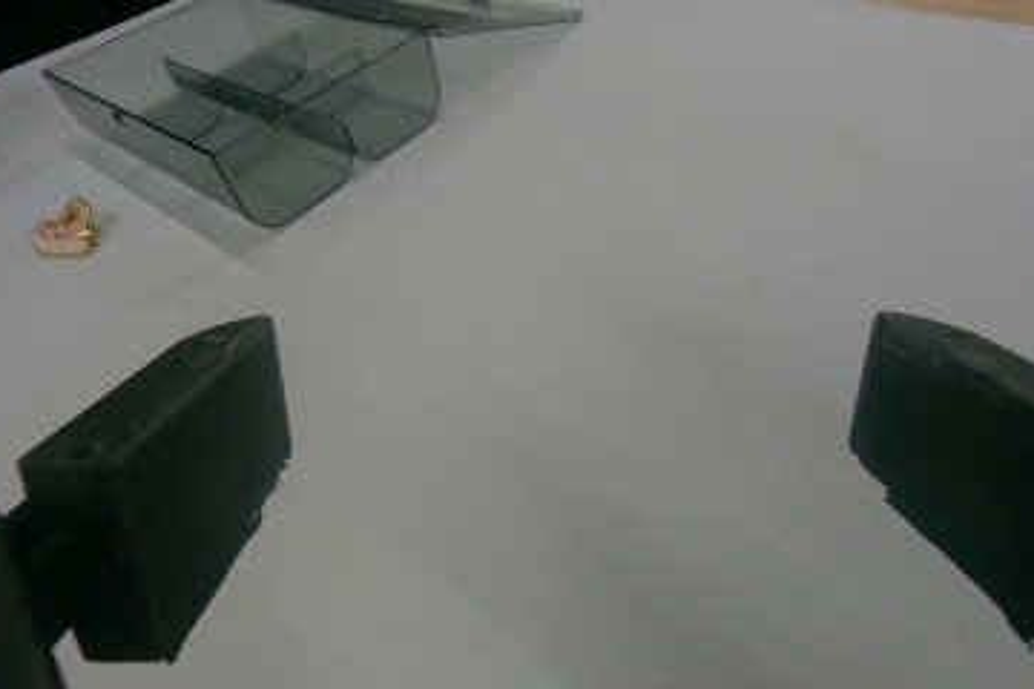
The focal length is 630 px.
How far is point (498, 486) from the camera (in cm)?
18.0
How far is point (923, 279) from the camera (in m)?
0.207
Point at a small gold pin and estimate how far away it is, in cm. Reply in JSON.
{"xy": [67, 236], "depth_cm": 29.3}
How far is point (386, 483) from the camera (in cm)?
18.5
